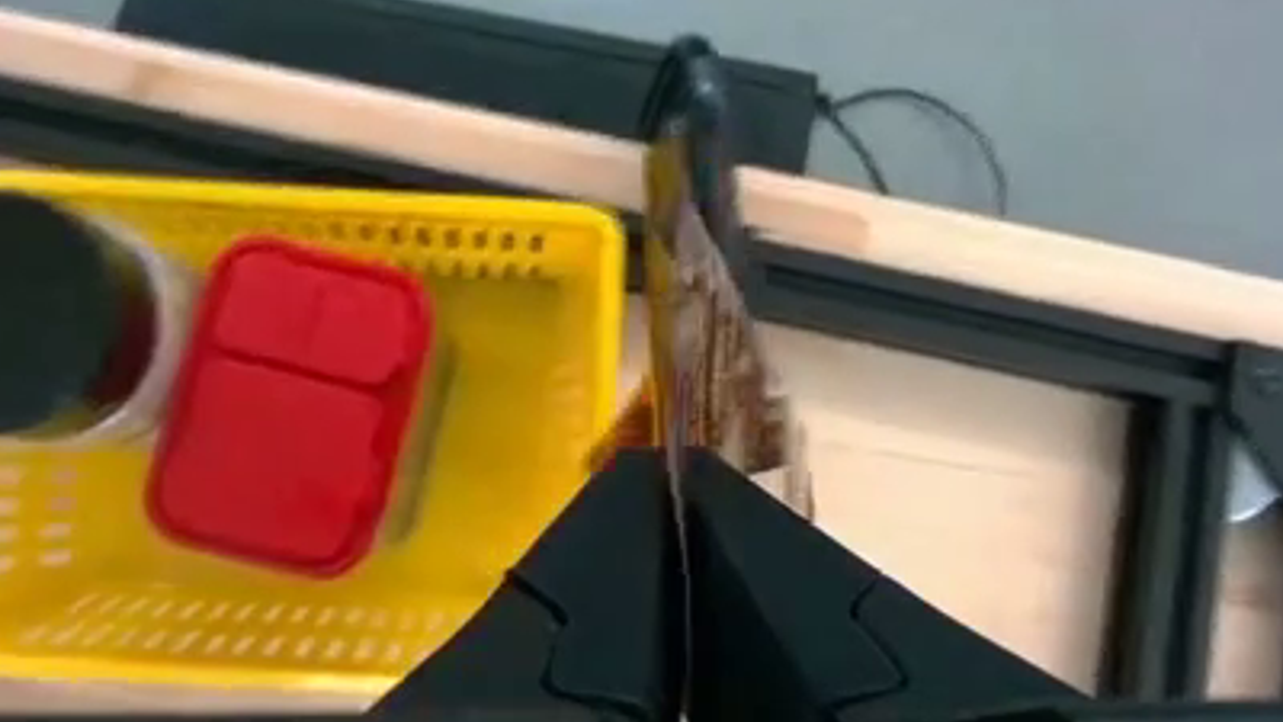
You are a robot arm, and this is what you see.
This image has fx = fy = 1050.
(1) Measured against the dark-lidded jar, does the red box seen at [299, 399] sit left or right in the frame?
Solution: Right.
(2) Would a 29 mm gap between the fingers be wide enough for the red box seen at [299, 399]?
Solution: No.
